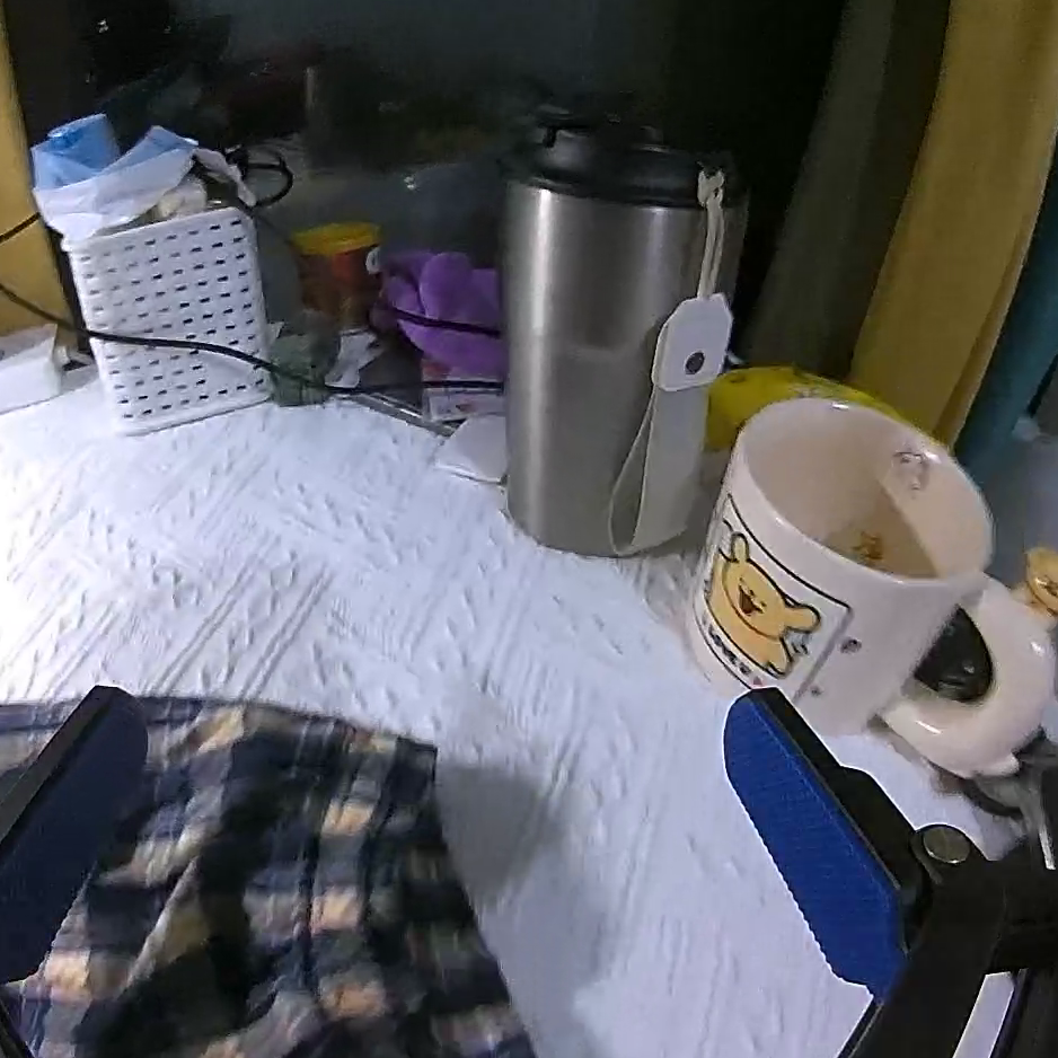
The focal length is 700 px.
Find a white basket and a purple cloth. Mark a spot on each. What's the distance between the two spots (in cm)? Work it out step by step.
White basket: at (182, 275), depth ≈ 31.1 cm
Purple cloth: at (439, 285), depth ≈ 33.0 cm
Gap in the image plane ≈ 12.5 cm
Depth gap = 33.0 - 31.1 = 1.9 cm
Straight-line distance = √(gap in the image plane² + depth gap²) = √(12.5² + 1.9²) = 12.6 cm
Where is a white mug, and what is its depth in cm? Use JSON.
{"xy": [852, 535], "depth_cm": 24.6}
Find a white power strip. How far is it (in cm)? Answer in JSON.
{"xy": [19, 368], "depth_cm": 37.0}
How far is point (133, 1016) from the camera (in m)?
0.125
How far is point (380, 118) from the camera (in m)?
0.417
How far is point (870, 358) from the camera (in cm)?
47.8
